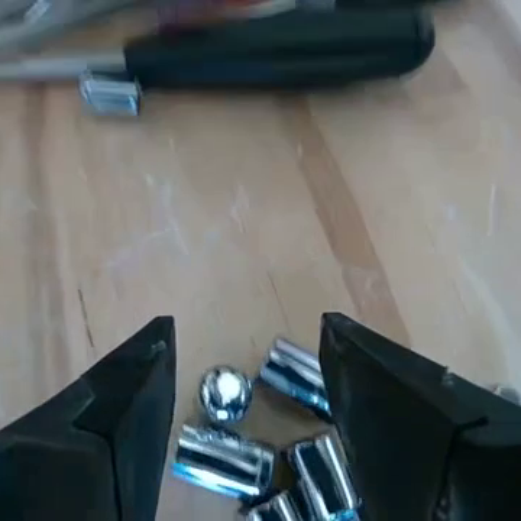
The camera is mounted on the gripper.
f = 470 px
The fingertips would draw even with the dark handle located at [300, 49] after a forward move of 0.09m.
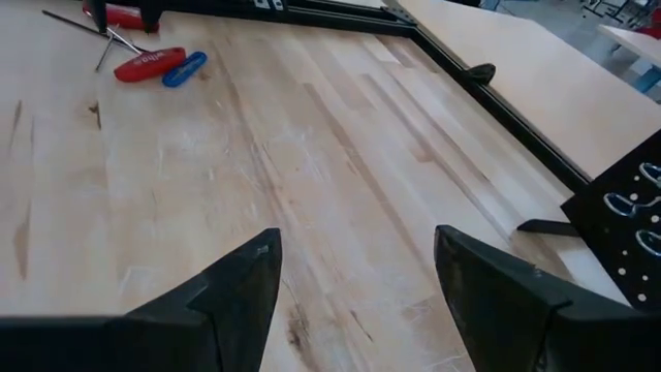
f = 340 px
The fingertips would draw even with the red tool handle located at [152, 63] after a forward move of 0.27m.
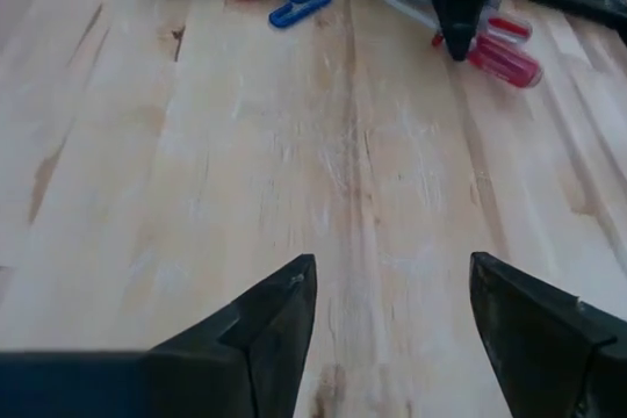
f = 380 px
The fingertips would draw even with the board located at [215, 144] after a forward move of 0.13m.
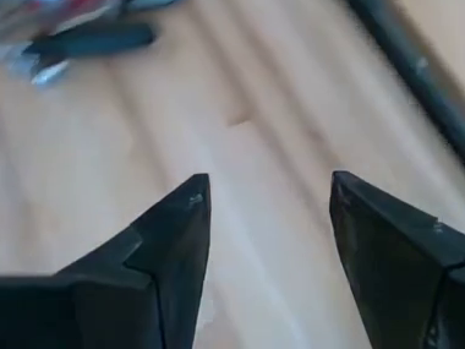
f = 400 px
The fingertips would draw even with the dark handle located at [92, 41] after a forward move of 0.27m.
